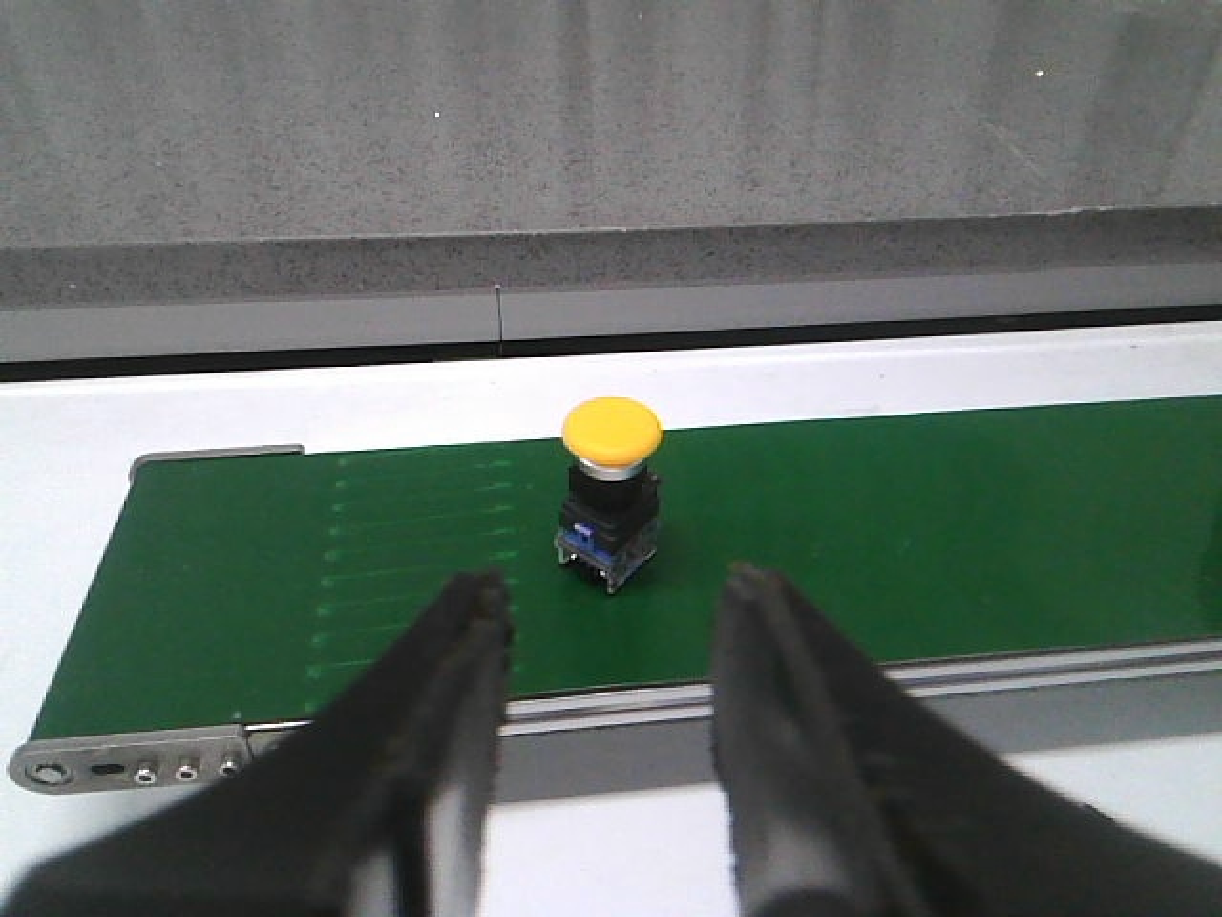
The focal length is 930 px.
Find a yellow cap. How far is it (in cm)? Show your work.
Position in the image: (608, 430)
Edges: (564, 432), (661, 432)
Size in the image = 661 - 564 = 97 px
True size ≈ 3.7 cm
Depth = focal length × true size / size in the image = 930 × 3.7 / 97 = 35.5 cm
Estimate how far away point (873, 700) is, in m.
0.086
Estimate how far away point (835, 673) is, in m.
0.091
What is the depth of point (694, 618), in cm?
37.7
